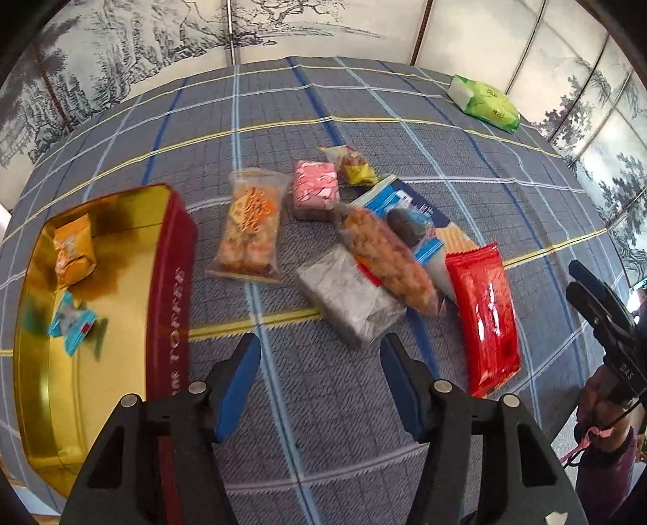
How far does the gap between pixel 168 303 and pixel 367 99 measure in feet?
1.156

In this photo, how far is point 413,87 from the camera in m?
0.340

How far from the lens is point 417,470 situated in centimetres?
12.1

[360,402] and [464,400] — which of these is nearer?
[464,400]

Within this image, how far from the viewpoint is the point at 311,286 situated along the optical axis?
5.60 inches

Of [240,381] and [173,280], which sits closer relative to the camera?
[240,381]

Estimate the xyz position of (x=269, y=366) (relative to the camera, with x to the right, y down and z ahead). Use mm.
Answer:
(-33, 57, 147)

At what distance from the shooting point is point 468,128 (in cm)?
29.7

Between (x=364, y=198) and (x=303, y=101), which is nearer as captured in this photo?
(x=364, y=198)

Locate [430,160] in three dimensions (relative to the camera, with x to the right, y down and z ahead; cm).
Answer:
(12.3, -13.0, 24.2)

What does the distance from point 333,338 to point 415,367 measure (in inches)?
3.22

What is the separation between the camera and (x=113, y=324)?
0.469 ft

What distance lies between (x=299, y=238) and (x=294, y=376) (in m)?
0.099

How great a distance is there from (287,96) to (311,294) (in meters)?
0.295

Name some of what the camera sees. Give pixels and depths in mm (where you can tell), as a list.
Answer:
- red packet (483, 315): 146 mm
- blue packet (73, 323)
- pink packet (316, 188): 176 mm
- orange cracker pack (251, 226): 164 mm
- orange packet (73, 248)
- silver packet (348, 299): 140 mm

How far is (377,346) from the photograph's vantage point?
157 millimetres

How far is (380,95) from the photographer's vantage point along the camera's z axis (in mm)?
303

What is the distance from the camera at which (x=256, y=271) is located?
6.29 inches
